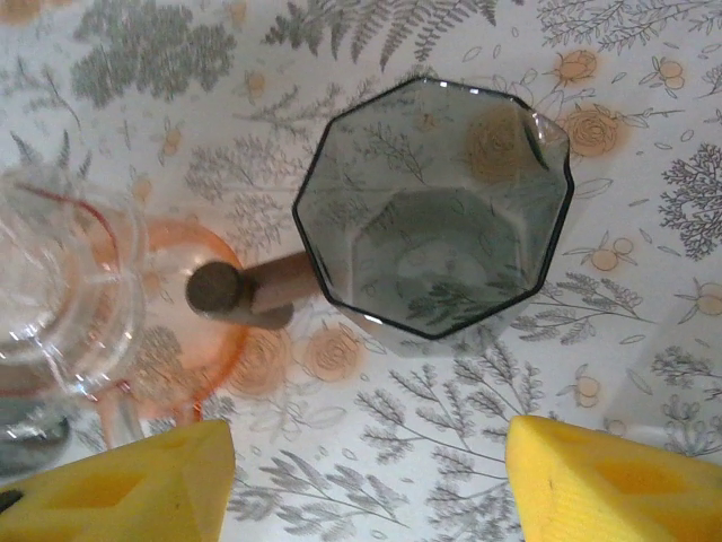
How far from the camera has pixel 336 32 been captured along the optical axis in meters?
0.267

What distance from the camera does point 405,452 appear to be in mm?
207

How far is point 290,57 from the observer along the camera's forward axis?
10.59 inches

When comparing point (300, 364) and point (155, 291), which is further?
point (155, 291)

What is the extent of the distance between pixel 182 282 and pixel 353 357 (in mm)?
108

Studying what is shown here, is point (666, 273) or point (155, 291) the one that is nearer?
point (666, 273)

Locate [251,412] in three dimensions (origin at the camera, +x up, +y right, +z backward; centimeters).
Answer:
(-7.2, -5.8, -22.4)

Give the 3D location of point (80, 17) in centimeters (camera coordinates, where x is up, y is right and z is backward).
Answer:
(18.0, -20.2, -31.0)

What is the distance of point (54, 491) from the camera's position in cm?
6.4

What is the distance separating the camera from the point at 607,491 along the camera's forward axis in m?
0.062

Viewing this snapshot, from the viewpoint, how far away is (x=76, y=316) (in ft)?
0.481

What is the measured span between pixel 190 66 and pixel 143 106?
4.0 cm

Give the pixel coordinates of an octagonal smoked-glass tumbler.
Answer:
[433,203]

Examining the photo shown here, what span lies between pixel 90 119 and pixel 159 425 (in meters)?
0.203

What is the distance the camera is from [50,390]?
146 millimetres

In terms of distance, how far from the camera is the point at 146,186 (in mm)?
268

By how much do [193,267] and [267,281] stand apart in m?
0.119

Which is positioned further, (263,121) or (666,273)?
(263,121)
